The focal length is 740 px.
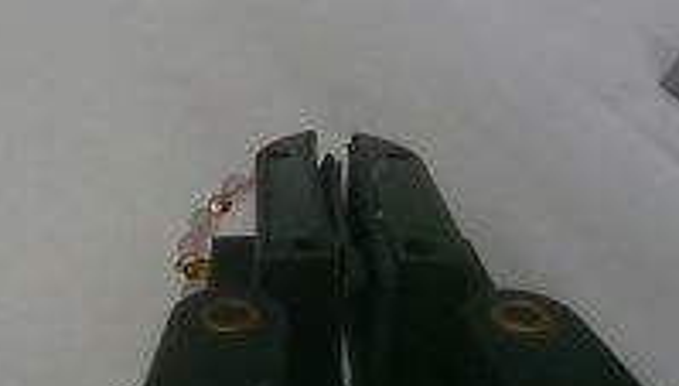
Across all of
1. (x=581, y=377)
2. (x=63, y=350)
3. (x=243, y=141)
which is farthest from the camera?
(x=243, y=141)

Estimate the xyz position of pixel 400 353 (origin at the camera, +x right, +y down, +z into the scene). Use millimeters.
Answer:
(6, 17, 79)

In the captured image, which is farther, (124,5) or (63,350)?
(124,5)

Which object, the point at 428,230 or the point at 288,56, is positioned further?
the point at 288,56

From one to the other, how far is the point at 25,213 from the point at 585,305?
0.400 ft

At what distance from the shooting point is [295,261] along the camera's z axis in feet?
0.26

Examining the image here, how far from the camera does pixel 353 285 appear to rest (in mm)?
86

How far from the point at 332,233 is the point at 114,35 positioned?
0.409ft

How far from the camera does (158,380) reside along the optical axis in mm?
63

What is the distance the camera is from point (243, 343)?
2.71 inches

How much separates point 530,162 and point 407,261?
10.2cm

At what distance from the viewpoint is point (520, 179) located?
6.67 inches

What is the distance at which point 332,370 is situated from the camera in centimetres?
8.2

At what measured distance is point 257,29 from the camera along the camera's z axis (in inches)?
7.36

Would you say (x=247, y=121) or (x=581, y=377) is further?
(x=247, y=121)

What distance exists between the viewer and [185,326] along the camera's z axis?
0.233ft

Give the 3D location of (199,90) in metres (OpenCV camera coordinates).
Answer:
(-0.034, -0.025, 0.178)

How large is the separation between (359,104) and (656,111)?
0.07 m

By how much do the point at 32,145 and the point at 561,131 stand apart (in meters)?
0.12

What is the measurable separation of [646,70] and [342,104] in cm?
7.2

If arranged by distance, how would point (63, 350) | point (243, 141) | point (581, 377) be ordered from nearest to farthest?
point (581, 377) → point (63, 350) → point (243, 141)

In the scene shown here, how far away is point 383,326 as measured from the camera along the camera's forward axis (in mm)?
80

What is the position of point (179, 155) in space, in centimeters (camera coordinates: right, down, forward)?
(-3.8, -0.9, 17.0)
